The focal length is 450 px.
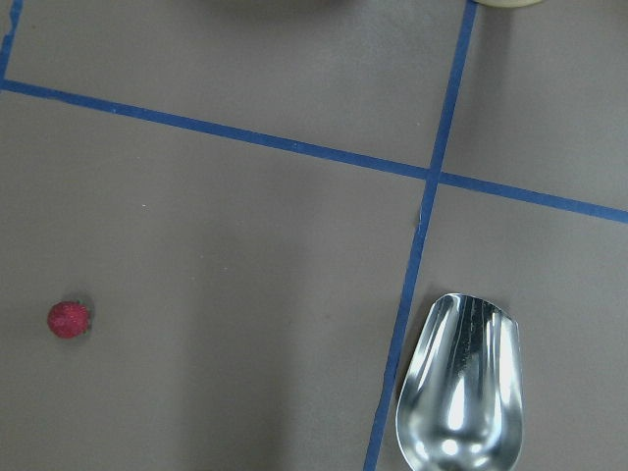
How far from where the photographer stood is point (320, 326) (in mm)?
392

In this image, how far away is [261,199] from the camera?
1.306ft

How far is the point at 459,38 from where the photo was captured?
0.398 meters

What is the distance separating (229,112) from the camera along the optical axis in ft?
1.318

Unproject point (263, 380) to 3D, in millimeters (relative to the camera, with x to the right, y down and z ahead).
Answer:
(-45, 126, 392)

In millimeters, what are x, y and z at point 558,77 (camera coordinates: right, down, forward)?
(212, -137, 395)

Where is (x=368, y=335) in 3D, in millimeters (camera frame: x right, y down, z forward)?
(46, 87, 391)

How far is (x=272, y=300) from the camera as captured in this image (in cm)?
39.4

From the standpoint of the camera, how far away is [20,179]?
1.328 ft

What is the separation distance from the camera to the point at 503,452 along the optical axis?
358 mm

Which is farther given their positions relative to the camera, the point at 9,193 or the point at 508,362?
the point at 9,193

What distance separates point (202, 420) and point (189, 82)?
296 mm

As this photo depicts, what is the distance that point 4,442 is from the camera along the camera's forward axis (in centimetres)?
39.6

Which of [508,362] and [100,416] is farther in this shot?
[100,416]

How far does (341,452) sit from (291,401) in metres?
0.060

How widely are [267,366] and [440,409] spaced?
0.147 meters

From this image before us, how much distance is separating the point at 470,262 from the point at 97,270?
32.5 centimetres

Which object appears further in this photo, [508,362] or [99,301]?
[99,301]

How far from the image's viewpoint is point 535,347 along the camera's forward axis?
386mm

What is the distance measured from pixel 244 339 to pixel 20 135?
27.2cm

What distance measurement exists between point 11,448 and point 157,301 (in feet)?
0.599
